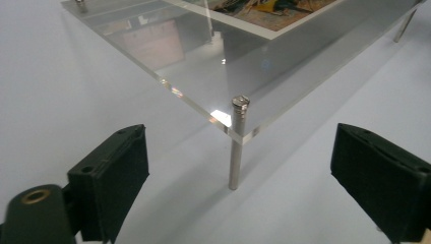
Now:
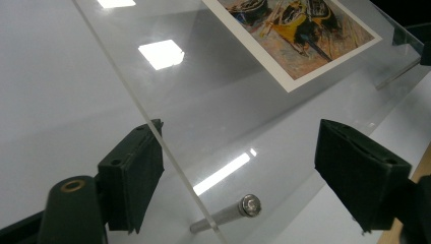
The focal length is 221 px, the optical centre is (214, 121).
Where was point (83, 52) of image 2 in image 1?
[108, 70]
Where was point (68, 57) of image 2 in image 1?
[98, 76]
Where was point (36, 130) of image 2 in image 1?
[84, 129]
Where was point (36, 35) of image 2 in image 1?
[74, 66]
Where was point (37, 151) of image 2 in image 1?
[87, 143]
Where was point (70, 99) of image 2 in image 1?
[104, 103]
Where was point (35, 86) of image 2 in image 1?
[79, 100]
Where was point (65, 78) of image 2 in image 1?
[98, 91]
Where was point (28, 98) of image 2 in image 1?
[76, 108]
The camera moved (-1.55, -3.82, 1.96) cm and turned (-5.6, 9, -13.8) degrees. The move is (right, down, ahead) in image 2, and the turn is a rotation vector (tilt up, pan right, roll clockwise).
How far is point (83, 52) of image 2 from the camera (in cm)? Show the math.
In image 1: (108, 70)
Lens distortion: small
With the camera's turn undone = (108, 70) rotated by (5.6, -9, 13.8) degrees = (78, 9)
Disparity in y = 9 − 52 = -43 px
Pixels from centre = 9 − 121 = -112 px
Depth = (focal length × move down − pixels from centre × move ahead) / disparity = (221 × (-3.82) − (-112) × 1.96) / (-43) = (-844.22 − (-219.52)) / (-43) = -624.7 / (-43) = 14.5 cm
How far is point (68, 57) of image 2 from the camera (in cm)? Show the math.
In image 1: (98, 76)
Lens distortion: small
With the camera's turn undone = (98, 76) rotated by (5.6, -9, 13.8) degrees = (64, 12)
Disparity in y = 12 − 57 = -45 px
Pixels from centre = 12 − 121 = -109 px
Depth = (focal length × move down − pixels from centre × move ahead) / disparity = (221 × (-3.82) − (-109) × 1.96) / (-45) = (-844.22 − (-213.64)) / (-45) = -630.58 / (-45) = 14.0 cm
